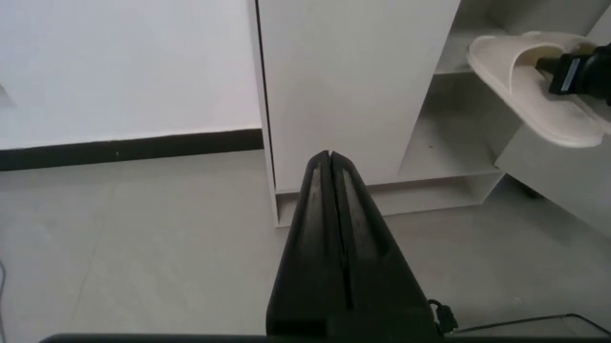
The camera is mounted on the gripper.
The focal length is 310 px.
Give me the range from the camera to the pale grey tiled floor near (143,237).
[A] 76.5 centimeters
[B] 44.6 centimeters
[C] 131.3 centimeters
A

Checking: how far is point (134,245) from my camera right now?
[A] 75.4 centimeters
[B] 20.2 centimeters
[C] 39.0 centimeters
A

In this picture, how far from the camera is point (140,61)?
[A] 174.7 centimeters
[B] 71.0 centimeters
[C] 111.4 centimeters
B

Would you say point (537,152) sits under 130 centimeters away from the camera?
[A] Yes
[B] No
A

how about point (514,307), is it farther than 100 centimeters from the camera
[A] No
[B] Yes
A

